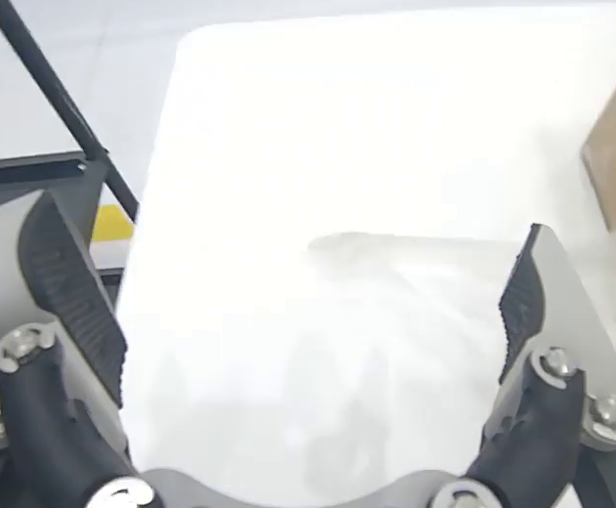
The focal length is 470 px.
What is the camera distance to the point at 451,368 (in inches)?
10.57

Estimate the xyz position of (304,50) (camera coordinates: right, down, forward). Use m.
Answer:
(-0.003, -0.183, 0.402)

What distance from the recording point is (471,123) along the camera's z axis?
34.9cm

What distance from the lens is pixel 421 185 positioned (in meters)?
0.33

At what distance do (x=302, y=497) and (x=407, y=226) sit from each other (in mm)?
171

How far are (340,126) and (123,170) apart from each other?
95.3 cm

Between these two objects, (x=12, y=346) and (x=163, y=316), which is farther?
(x=163, y=316)

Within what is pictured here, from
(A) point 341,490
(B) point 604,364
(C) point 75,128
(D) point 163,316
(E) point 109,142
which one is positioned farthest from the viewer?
(E) point 109,142

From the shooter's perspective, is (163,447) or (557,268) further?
(163,447)

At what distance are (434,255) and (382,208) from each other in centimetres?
4.8

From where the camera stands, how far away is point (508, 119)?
348 millimetres

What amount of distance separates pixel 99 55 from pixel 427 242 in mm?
1454

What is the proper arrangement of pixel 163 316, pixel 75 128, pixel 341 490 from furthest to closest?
pixel 75 128, pixel 163 316, pixel 341 490

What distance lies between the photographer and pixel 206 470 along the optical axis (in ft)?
0.83

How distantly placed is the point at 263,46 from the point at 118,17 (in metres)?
1.38

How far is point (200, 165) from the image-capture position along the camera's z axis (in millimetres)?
349

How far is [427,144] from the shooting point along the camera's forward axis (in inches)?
13.48

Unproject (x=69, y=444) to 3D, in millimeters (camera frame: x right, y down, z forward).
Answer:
(-33, 27, 66)

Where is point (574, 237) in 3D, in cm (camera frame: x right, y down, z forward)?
(16.9, -1.0, 29.8)

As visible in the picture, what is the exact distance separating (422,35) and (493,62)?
6.7 centimetres

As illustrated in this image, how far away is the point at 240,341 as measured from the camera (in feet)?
0.93

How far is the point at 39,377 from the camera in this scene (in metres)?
0.07

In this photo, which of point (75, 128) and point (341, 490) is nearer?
point (341, 490)
